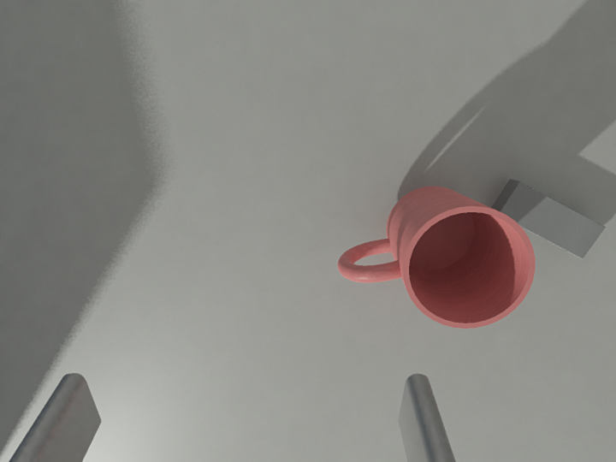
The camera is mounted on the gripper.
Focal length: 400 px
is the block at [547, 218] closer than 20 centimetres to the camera no
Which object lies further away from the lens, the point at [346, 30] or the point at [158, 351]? point at [158, 351]
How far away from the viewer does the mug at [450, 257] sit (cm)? 30.3
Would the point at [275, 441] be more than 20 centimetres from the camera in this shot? yes
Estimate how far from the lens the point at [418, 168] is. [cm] 29.5
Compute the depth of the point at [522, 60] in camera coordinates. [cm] 27.3
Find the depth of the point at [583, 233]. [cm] 27.6
